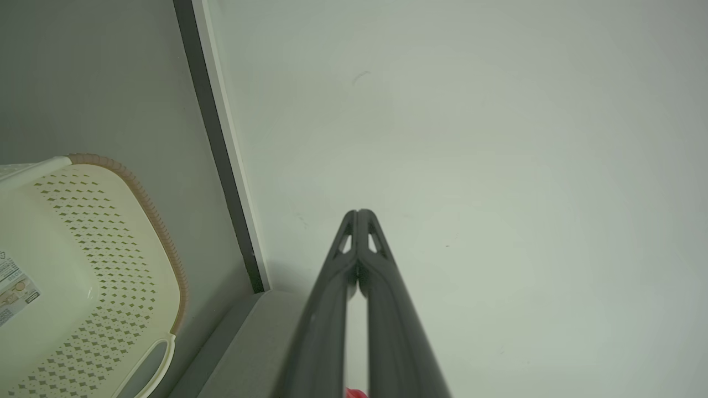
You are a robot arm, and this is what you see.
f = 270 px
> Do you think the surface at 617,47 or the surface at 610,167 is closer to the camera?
the surface at 617,47
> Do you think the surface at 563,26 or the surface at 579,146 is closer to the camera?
the surface at 563,26
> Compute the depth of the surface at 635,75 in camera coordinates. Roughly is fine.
11 inches
